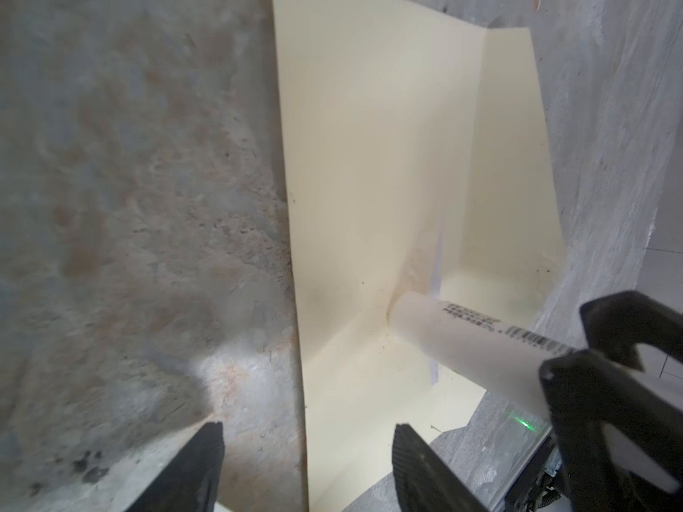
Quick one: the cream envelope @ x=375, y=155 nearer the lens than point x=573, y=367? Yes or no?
no
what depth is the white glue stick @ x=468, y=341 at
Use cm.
about 11.4 centimetres
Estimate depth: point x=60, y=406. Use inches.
about 2.7 inches
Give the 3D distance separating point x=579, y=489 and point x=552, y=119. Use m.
about 0.192 metres
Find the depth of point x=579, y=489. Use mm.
about 87 millimetres
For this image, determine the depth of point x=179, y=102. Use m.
about 0.074 metres
